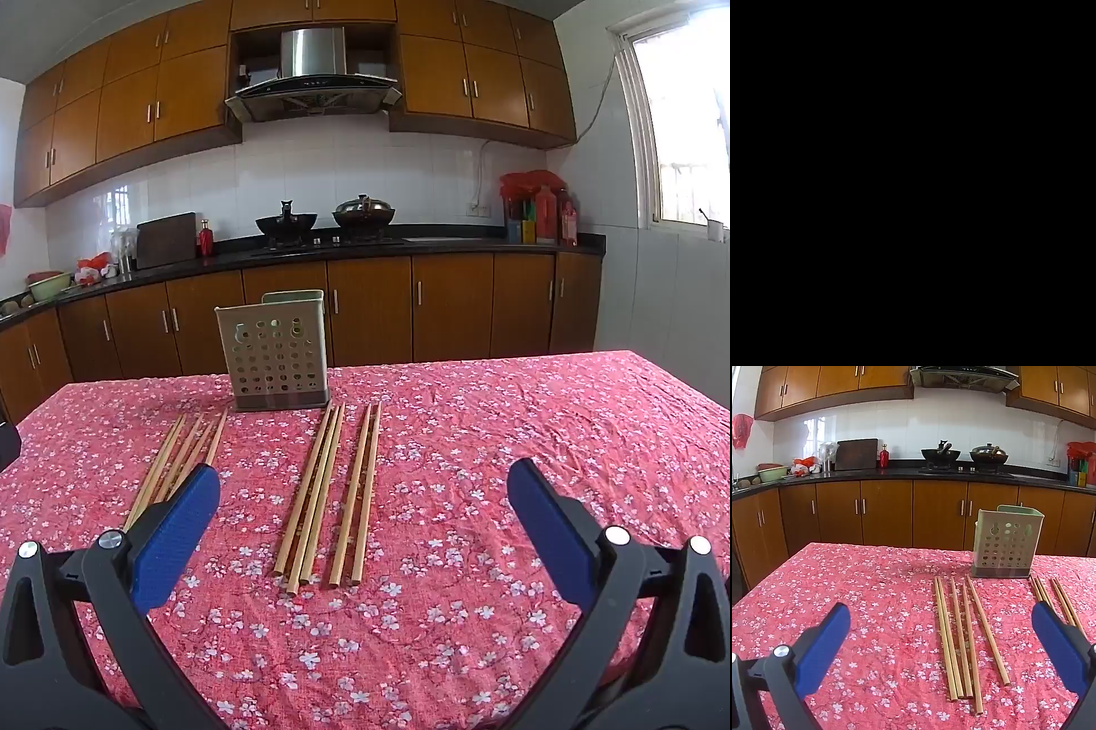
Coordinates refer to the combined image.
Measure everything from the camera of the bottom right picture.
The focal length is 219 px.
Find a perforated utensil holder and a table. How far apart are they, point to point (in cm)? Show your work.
Perforated utensil holder: at (1005, 543), depth: about 42.3 cm
Table: at (836, 582), depth: about 39.5 cm
Gap across the image: about 34.5 cm
Depth gap = 42.3 - 39.5 = 2.8 cm
Straight-line distance = sqrt(gap across the image^2 + depth gap^2) = sqrt(34.5^2 + 2.8^2) = 34.6 cm
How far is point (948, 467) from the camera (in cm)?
166.8
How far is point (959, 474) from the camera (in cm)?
149.2
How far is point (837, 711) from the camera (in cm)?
15.9
